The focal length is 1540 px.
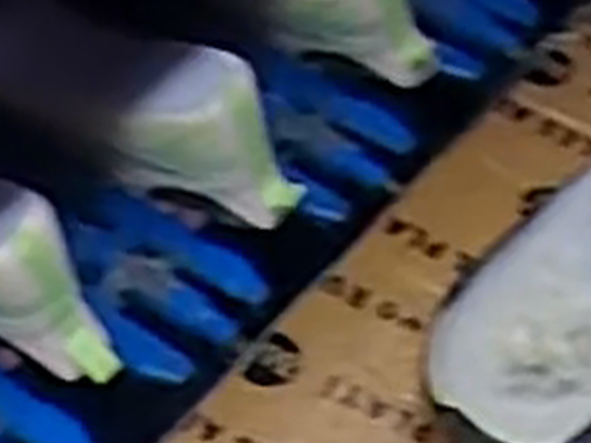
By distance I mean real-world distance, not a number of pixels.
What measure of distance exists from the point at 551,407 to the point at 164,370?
0.194 meters

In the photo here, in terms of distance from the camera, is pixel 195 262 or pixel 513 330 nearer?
pixel 513 330

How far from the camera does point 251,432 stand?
2.377 ft

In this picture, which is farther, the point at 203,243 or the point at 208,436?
the point at 203,243

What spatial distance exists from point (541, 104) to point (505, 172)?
45 millimetres

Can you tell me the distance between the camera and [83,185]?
82.6cm

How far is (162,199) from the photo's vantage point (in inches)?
32.47

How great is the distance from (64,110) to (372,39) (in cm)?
16.7

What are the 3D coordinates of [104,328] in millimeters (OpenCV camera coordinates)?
(-95, 54, 767)

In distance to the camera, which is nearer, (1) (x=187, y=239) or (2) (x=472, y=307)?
(2) (x=472, y=307)

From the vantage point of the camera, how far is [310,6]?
80.0 centimetres

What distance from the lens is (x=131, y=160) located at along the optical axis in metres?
0.806

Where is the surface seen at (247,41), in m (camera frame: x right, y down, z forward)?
(-0.026, -0.099, 0.842)

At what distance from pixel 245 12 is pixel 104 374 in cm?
21.6

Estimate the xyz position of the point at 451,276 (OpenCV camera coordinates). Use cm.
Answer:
(7.7, 2.7, 76.9)

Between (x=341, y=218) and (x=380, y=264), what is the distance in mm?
61

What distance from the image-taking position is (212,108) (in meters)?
0.749

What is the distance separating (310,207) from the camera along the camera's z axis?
32.09 inches

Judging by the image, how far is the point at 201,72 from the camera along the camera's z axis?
0.760m

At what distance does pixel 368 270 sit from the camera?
0.771 meters

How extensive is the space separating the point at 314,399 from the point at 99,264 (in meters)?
0.145
